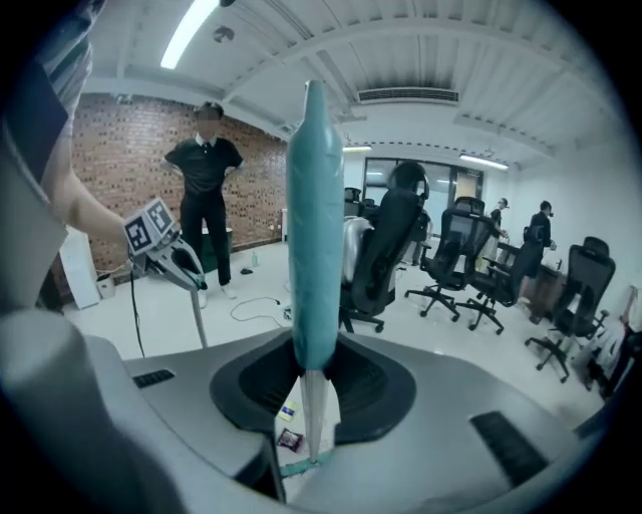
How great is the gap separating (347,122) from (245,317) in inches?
140.35

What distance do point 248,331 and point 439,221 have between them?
4.90 metres

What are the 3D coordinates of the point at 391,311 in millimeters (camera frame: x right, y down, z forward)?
(741, 564, 1352)

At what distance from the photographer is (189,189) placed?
2.923 ft

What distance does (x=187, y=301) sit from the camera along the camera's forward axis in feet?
3.91

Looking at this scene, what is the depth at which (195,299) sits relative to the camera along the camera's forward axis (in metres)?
0.29

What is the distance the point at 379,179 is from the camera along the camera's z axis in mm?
4094

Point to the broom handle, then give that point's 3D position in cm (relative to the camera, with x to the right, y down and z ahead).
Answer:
[313, 222], at (-0.1, -1.5, 7.0)

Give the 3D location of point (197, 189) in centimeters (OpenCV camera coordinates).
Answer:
(-89.0, -48.7, 90.8)

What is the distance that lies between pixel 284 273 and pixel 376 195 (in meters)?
3.77

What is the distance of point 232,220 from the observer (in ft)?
8.24

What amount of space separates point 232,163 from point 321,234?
1477 mm

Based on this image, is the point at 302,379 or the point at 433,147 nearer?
the point at 302,379

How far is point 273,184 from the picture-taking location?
122.44 inches

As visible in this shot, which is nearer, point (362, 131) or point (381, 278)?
point (381, 278)

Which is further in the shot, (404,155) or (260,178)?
(404,155)

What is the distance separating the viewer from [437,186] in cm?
333.6

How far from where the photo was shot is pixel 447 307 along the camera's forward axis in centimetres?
127.0
